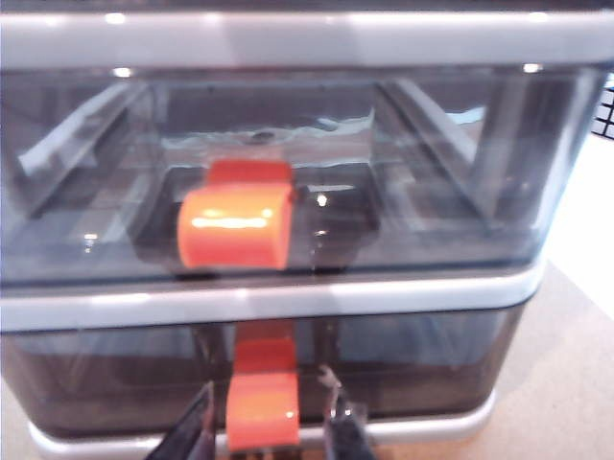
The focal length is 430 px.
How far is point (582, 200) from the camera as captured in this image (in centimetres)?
43.5

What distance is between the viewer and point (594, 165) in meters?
0.511

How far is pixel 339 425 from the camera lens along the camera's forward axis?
0.279 ft

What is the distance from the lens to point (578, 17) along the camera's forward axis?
0.351 feet
